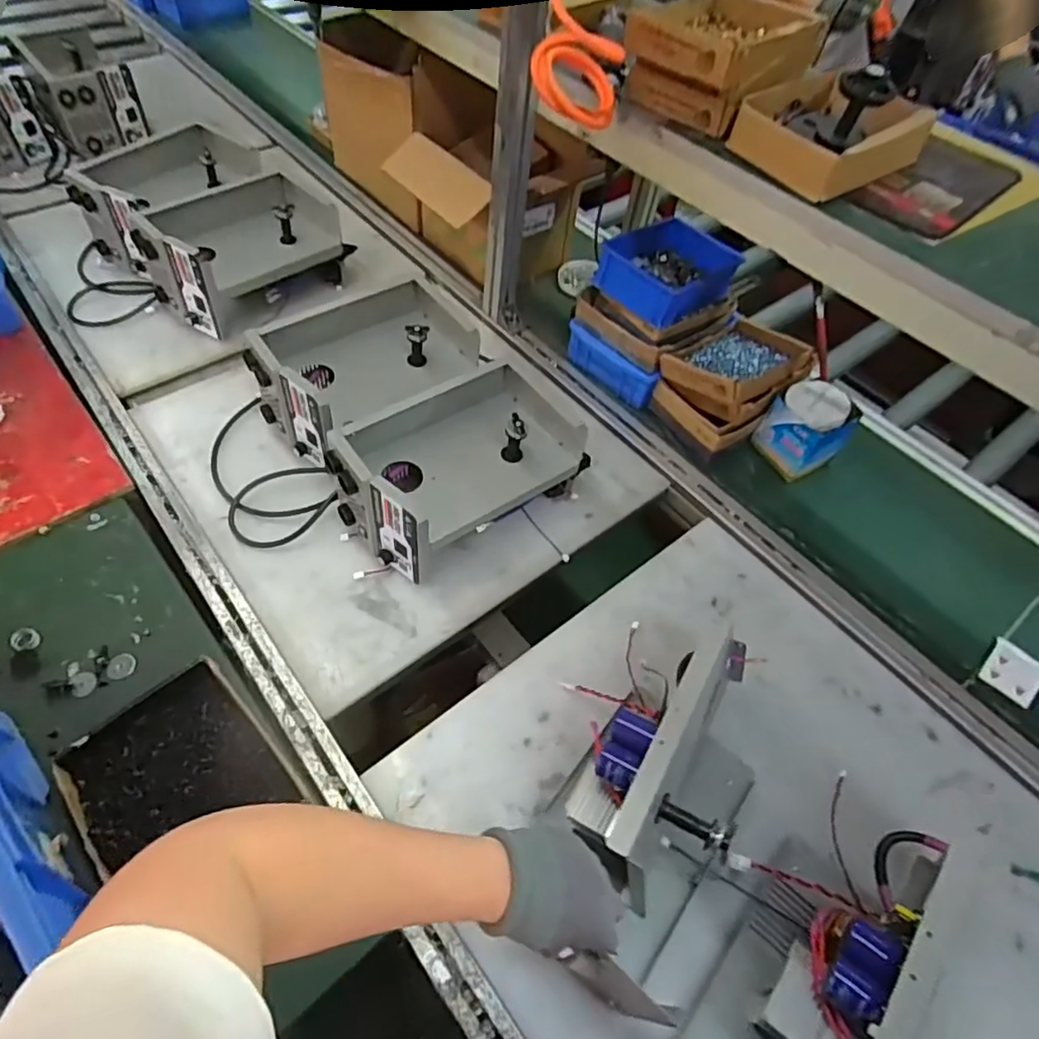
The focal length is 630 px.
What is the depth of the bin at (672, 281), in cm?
94.8
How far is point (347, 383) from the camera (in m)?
0.85
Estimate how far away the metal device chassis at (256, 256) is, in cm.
109.0
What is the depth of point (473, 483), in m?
0.76
